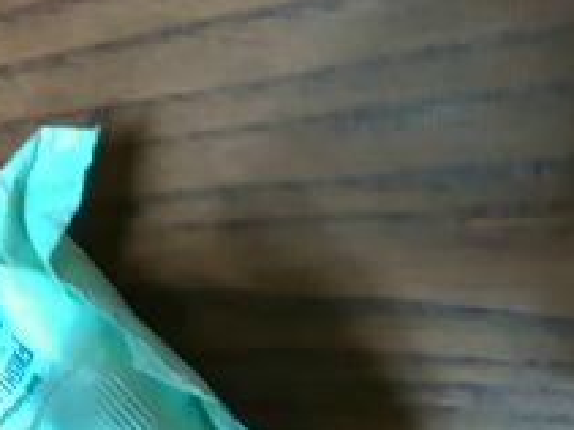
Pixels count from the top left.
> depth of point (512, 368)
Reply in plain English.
About 0.122 metres from the camera.
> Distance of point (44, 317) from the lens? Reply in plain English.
0.111 metres, roughly.
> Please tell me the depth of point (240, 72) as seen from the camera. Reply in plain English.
Close to 0.125 metres.
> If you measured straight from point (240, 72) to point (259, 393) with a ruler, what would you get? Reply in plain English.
About 0.048 metres apart.
